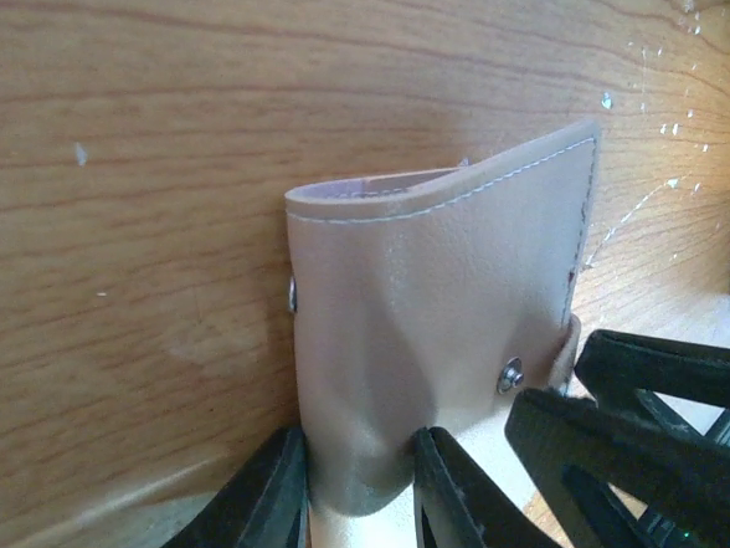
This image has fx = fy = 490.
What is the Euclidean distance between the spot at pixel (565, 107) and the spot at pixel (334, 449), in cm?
10.6 centimetres

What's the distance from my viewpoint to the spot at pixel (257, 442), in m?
0.090 metres

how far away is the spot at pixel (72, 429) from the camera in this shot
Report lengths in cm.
6.6 centimetres

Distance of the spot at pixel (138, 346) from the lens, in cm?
6.9 centimetres

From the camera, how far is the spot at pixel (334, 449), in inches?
3.2 inches

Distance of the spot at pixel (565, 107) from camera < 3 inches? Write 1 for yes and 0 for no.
0

